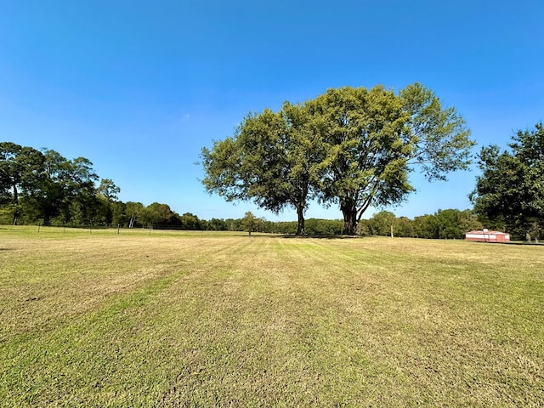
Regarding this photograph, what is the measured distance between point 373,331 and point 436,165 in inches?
965

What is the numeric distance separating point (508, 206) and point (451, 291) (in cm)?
2025

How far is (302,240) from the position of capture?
1950 cm

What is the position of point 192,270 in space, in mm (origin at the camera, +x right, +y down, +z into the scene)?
(-2124, 1783, 6922)

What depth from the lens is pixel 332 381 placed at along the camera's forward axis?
242 cm

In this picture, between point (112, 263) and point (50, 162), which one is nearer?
point (112, 263)

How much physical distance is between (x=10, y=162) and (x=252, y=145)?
43.4 metres

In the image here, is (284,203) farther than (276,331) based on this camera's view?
Yes

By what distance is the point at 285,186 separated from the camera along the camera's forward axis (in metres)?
22.5

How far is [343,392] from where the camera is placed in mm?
2275

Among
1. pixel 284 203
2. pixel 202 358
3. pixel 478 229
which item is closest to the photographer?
pixel 202 358

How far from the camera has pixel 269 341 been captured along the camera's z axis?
3.15 meters

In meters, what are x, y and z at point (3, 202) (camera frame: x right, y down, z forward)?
(-44.62, -0.21, 43.09)

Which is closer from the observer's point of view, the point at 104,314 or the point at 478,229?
the point at 104,314

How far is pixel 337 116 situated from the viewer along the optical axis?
22.8m

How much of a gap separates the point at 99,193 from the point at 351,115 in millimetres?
65086

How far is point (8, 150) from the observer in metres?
42.3

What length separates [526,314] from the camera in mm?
3734

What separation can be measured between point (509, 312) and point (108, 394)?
519 centimetres

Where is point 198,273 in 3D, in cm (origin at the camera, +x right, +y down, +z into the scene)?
(-188, 177, 663)

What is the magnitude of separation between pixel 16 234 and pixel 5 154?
29.7 metres

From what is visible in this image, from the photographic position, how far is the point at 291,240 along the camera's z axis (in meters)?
20.7

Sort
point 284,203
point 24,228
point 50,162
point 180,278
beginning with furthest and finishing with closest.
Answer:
point 50,162 > point 24,228 > point 284,203 > point 180,278
